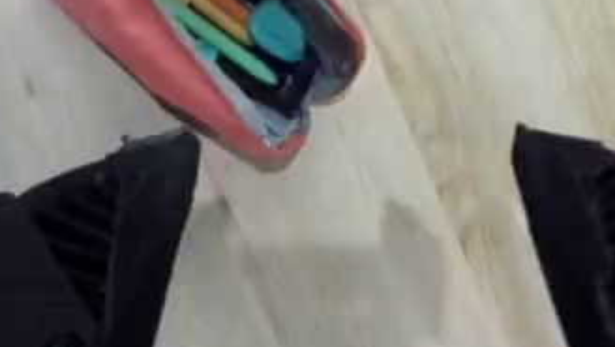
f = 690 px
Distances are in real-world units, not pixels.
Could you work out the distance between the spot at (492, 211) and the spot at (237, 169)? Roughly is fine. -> 18 centimeters.
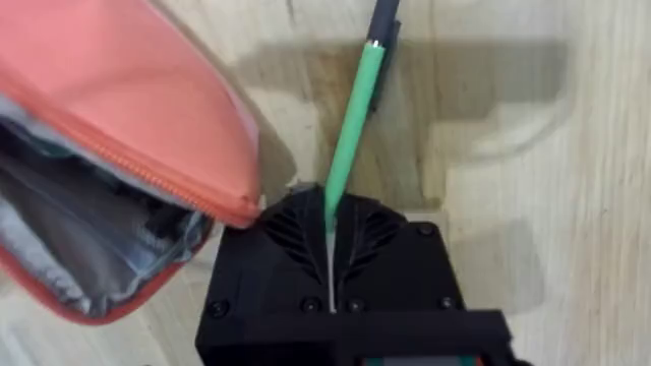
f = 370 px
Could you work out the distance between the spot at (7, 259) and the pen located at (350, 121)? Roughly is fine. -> 15 centimeters.
